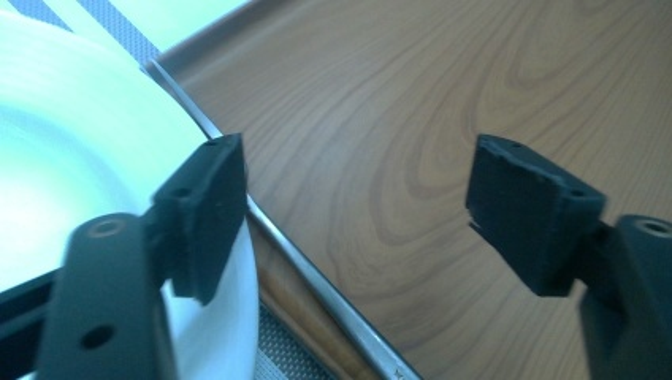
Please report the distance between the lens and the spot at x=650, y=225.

0.072 metres

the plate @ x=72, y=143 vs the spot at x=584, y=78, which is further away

The spot at x=584, y=78

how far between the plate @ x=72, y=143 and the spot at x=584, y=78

0.265 metres

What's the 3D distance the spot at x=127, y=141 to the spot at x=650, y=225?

0.150 metres

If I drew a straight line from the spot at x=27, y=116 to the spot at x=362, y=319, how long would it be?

0.143 metres

